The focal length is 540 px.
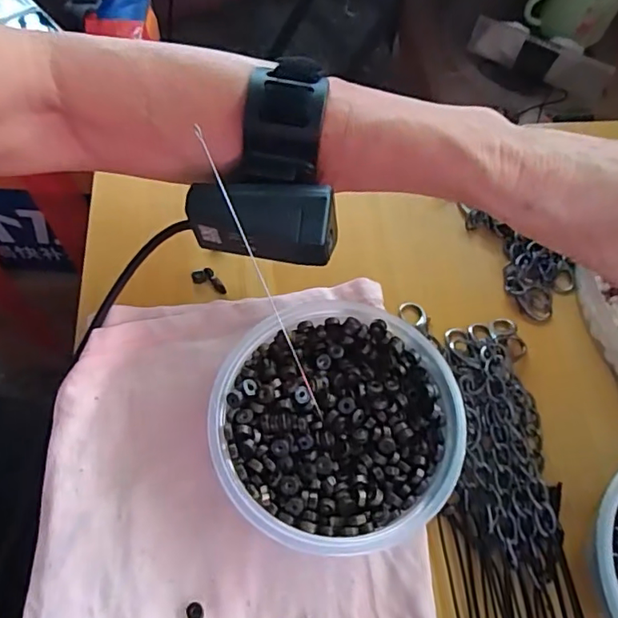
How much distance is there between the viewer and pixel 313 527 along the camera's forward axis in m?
0.22

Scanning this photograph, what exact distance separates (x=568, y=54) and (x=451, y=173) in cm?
43.4

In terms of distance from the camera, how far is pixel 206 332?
0.994ft

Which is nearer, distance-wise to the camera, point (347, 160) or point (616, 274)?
point (347, 160)

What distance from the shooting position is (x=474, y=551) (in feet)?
0.83

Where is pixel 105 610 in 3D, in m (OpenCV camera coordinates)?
(-0.091, 0.134, 0.239)

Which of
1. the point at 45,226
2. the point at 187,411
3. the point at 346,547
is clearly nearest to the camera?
the point at 346,547

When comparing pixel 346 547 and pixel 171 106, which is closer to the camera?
pixel 346 547

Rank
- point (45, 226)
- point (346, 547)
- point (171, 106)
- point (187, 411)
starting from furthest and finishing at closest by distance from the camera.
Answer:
point (45, 226) → point (187, 411) → point (171, 106) → point (346, 547)

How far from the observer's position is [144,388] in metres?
0.29

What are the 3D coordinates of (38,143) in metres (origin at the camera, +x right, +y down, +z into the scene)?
(-0.128, -0.078, 0.253)

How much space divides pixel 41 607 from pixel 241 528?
0.307ft

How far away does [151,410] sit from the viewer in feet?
0.92

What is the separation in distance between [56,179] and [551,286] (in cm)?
39.4

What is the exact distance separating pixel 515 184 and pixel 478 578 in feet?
0.60

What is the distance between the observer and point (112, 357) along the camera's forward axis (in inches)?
11.31

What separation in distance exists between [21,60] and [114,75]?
3.8 centimetres

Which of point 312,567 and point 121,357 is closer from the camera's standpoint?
point 312,567

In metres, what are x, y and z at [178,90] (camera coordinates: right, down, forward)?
(-0.059, -0.099, 0.244)

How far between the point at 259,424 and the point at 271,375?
23mm

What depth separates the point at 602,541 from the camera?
0.743 feet

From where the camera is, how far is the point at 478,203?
254 mm

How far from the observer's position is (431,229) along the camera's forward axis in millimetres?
349
